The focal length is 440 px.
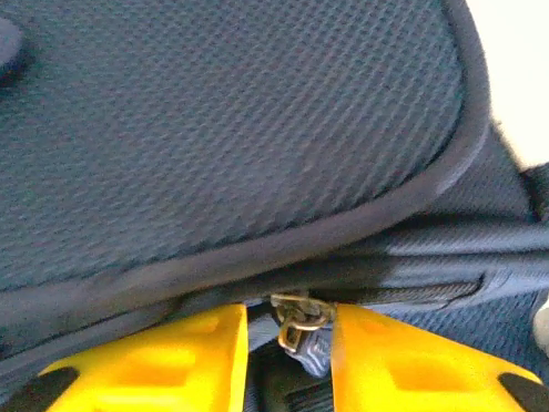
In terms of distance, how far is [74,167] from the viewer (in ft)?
0.266

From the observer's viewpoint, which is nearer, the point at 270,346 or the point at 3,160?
the point at 3,160

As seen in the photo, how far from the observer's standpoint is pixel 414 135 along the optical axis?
83mm

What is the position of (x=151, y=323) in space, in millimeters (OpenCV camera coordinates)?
(-22, 21, 79)

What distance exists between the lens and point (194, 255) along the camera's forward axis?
0.072 m

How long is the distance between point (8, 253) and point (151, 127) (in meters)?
0.033

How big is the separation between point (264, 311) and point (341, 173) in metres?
0.036

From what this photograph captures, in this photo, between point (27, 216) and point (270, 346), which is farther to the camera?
point (270, 346)

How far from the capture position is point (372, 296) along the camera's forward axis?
0.094m

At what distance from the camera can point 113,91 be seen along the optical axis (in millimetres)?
87

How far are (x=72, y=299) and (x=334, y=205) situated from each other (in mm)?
46

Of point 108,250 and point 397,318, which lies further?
point 397,318

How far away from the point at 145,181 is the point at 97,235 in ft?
0.042

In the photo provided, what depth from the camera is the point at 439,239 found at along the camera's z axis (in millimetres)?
87

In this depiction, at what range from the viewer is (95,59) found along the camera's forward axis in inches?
3.50

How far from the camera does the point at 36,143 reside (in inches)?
3.29

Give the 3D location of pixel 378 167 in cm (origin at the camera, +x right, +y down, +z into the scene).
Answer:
(2.0, -0.7, 8.1)
